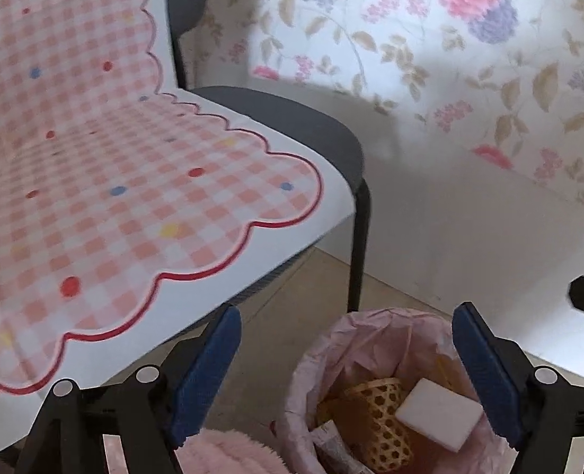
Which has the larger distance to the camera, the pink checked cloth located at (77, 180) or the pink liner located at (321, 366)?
The pink liner.
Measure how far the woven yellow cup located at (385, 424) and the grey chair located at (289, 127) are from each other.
15.2 in.
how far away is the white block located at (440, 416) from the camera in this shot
12.9 in.
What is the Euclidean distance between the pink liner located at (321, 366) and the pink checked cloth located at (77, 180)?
12.8 in.
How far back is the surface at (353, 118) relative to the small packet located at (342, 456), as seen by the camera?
9.4 in.
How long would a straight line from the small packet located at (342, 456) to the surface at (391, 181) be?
19.5 in.
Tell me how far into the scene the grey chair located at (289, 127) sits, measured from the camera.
13.3 in.
